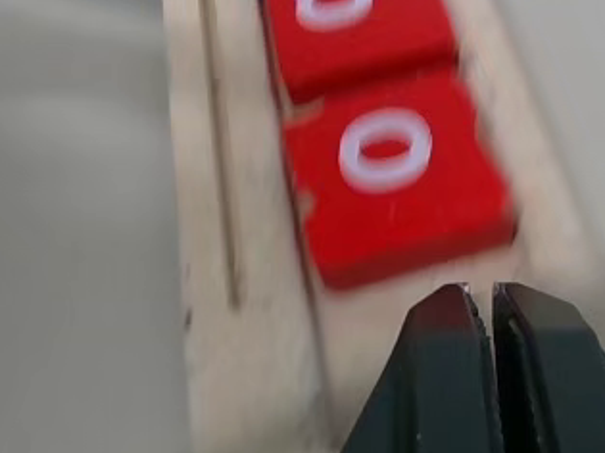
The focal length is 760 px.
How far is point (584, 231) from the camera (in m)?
0.11
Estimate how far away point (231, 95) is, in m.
0.13
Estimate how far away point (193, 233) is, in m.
0.12
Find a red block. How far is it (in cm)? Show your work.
Pixel: (392, 166)
Endpoints: (312, 201), (485, 151)
Size in the image = √((485 − 312)² + (201 − 151)²) = 180 px
Actual size ≈ 2.6 cm
Distance from the camera = focal length × actual size / size in the image = 760 × 2.6 / 180 = 11.0 cm
